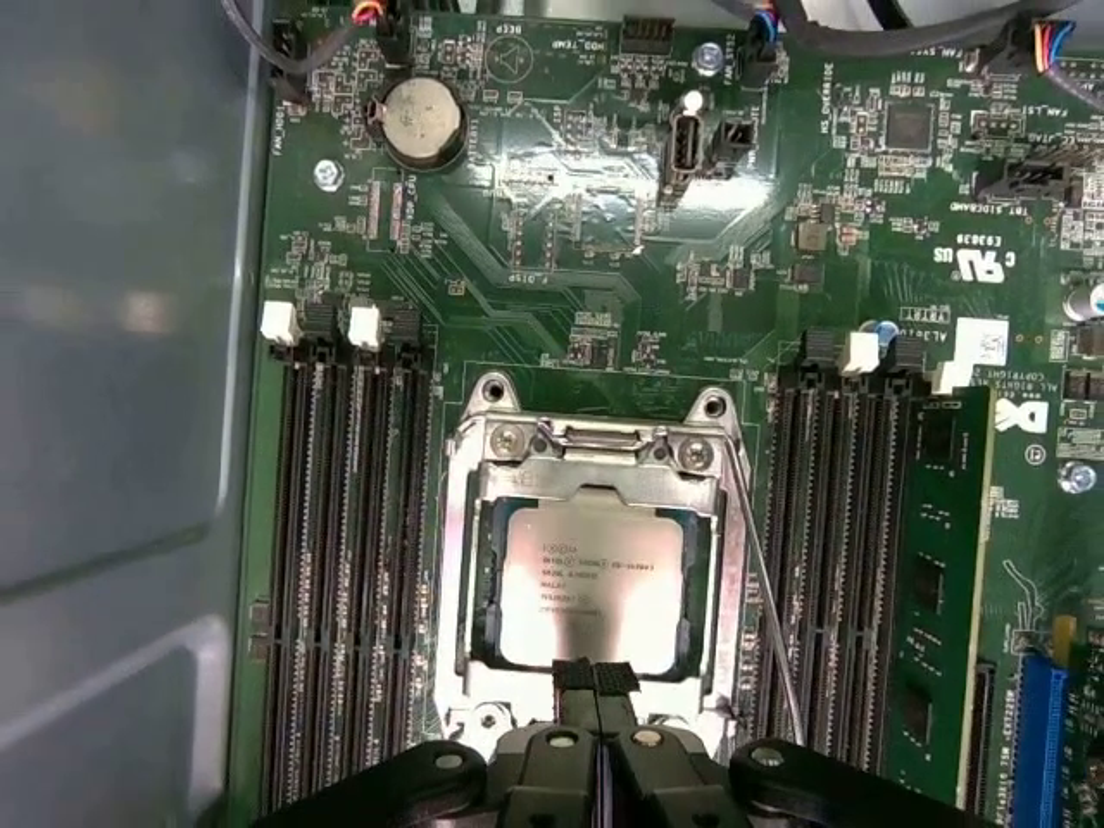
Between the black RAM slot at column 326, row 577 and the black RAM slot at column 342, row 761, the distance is 48 millimeters.
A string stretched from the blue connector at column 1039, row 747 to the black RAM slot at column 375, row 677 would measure 165 millimeters.
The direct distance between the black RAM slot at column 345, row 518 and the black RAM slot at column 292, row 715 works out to 53 millimeters.
